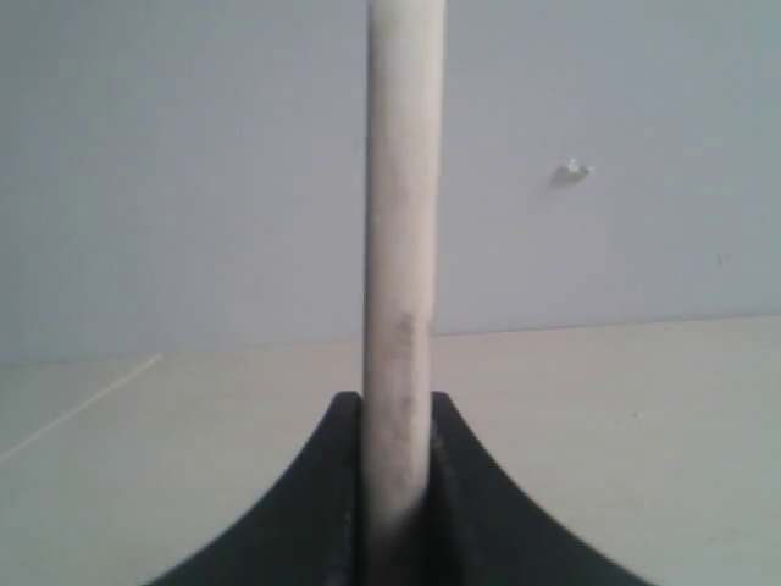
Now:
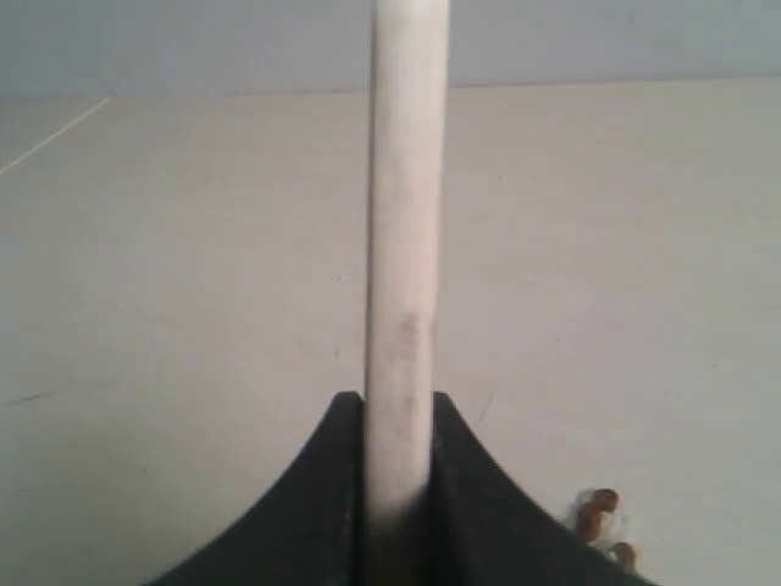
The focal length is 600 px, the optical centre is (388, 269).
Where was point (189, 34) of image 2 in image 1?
[261, 293]
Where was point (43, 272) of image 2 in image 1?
[109, 547]
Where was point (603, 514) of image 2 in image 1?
out of view
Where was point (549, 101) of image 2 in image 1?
[647, 337]
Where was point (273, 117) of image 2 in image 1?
[349, 365]
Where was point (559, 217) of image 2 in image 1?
[724, 451]
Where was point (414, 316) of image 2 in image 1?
moved
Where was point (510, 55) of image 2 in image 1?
[595, 296]
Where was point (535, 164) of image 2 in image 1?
[664, 397]
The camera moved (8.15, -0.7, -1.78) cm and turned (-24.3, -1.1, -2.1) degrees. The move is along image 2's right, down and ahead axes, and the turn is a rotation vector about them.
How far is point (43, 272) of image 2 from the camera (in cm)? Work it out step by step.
Same point in image 1: (109, 547)
Lens distortion: small
Without the rotation = (109, 547) rotated by (24.3, 1.1, 2.1) degrees = (143, 265)
Shift in x = 143 - 43 = 100 px
Pixels from centre = 143 - 388 = -245 px
Depth = (focal length * move right - pixels from centre * move ahead) / shift = (600 * 8.15 - (-245) * (-1.78)) / 100 = (4890 - 436.1) / 100 = 4453.9 / 100 = 44.5 cm
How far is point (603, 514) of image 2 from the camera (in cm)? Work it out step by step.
Same point in image 1: out of view, so can't triangulate
Depth by eye ~ 21.2 cm
